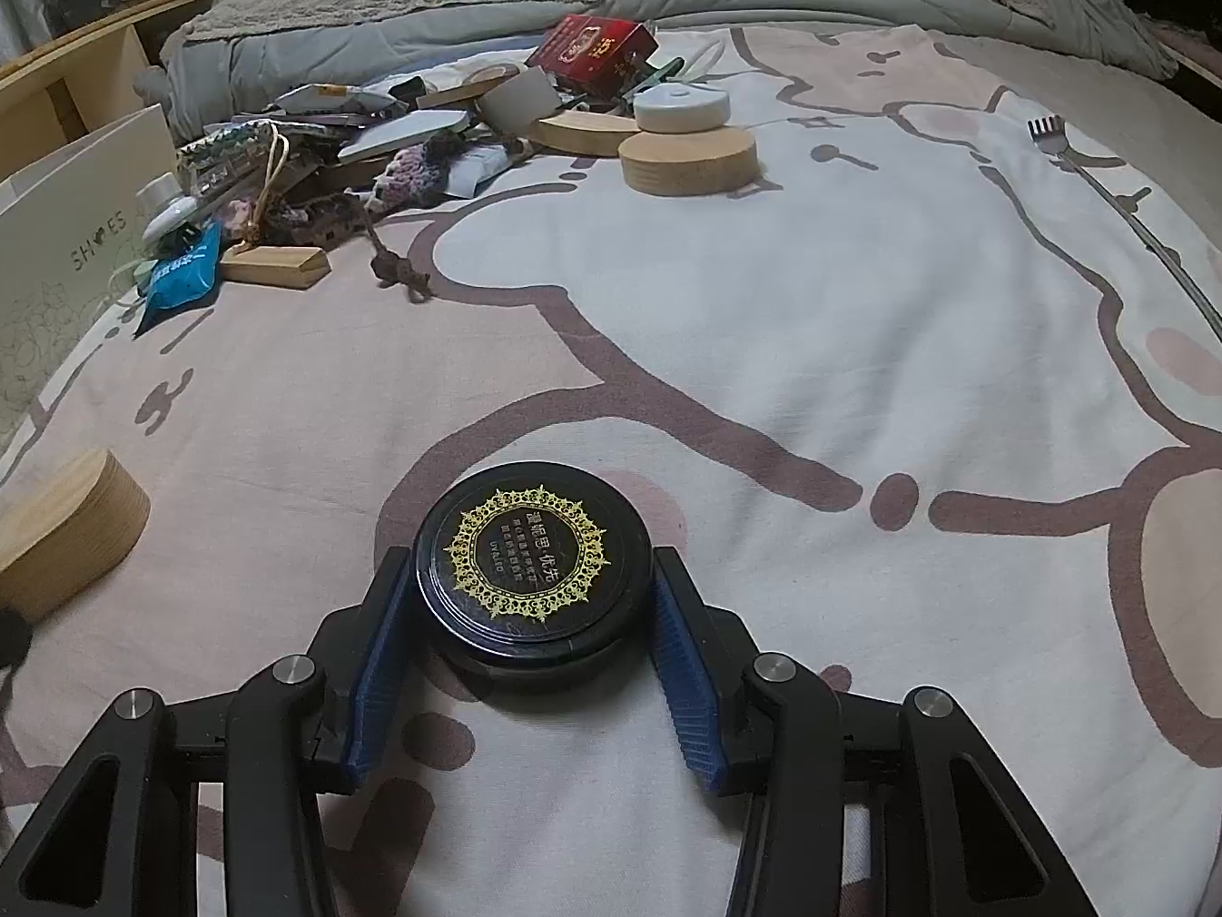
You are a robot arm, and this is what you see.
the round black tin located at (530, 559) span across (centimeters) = 4.5
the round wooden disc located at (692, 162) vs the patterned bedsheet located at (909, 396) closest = patterned bedsheet
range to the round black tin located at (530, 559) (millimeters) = 104
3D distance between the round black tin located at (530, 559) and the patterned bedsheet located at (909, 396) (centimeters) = 10.7
